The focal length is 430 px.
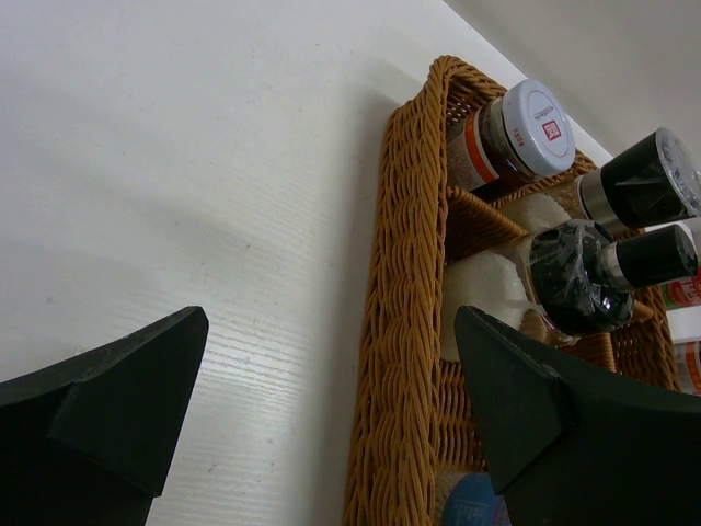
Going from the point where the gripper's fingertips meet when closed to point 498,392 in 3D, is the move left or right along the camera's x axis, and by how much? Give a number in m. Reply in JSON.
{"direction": "right", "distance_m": 0.044}

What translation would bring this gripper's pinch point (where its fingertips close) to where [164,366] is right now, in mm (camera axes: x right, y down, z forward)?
(-45, 11, -31)

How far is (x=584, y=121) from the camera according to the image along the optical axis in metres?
0.607

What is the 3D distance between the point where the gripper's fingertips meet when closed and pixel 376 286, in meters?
0.120

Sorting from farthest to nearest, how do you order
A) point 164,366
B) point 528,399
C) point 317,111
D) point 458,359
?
point 317,111 > point 458,359 > point 164,366 > point 528,399

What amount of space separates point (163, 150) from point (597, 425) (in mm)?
226

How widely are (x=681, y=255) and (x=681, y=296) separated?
340mm

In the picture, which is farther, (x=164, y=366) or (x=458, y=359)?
(x=458, y=359)

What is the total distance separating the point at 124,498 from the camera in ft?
0.317

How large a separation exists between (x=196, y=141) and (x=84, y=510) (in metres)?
0.197

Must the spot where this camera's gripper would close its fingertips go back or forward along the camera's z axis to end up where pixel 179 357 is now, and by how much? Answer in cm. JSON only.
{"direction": "back", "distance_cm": 2.1}

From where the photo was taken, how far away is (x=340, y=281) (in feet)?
0.869

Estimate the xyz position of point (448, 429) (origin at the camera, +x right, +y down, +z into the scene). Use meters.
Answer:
(0.067, 0.101, 0.270)

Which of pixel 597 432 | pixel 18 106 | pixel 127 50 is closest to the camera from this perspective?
pixel 597 432

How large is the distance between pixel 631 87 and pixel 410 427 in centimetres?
58.2

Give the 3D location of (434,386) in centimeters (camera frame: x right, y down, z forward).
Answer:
(4.4, 5.6, 20.4)

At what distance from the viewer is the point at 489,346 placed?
0.374ft

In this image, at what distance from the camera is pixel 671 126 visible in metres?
0.591

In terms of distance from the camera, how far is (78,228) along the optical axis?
19.0cm

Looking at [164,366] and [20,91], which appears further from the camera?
[20,91]

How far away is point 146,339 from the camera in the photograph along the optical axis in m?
0.110

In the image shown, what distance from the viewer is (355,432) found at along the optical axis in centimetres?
23.2

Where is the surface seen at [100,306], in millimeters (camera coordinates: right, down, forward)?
(-106, 16, 186)

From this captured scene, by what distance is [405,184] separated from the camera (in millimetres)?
274

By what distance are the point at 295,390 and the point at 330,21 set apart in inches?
11.23

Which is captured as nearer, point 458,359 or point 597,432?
point 597,432

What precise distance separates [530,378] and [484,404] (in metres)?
0.033
